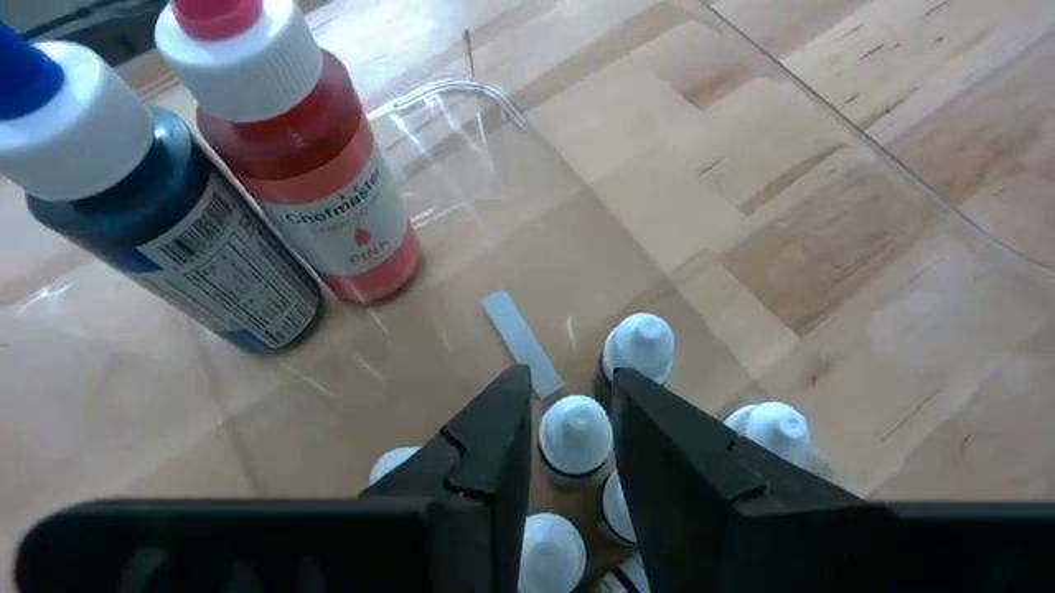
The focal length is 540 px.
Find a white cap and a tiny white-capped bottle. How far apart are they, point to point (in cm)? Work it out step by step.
White cap: pixel (554, 546), depth ~ 12.7 cm
Tiny white-capped bottle: pixel (617, 527), depth ~ 14.0 cm
Offset across the image ~ 1.7 cm
Depth offset = 14.0 - 12.7 = 1.3 cm
Distance = sqrt(offset across the image**2 + depth offset**2) = sqrt(1.7**2 + 1.3**2) = 2.1 cm
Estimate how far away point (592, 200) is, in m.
0.198
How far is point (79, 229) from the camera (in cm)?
10.8
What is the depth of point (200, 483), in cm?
15.9
